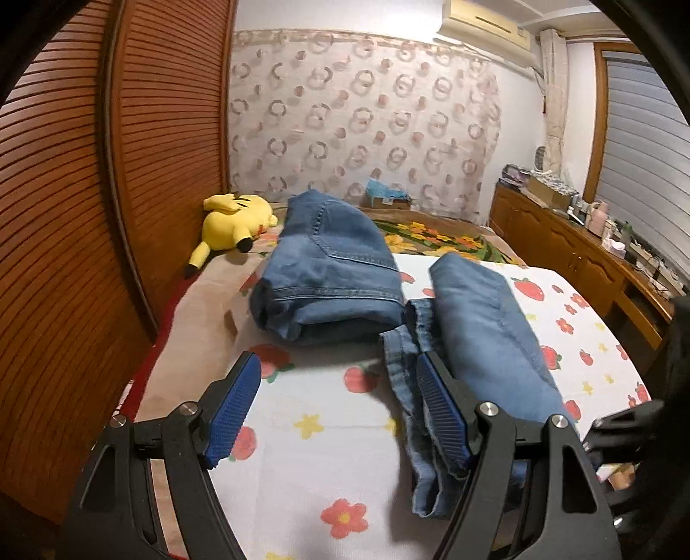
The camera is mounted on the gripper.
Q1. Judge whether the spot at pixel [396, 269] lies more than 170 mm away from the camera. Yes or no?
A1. yes

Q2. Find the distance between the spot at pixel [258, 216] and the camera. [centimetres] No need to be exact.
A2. 99 cm.

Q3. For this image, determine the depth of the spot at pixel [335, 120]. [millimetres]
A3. Somewhere near 1682 mm.

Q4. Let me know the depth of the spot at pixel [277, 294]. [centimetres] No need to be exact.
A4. Approximately 23 cm.

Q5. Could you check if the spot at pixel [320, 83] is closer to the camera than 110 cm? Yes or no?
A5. no

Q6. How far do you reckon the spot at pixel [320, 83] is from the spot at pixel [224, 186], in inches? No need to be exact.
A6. Roughly 47 in in a straight line.

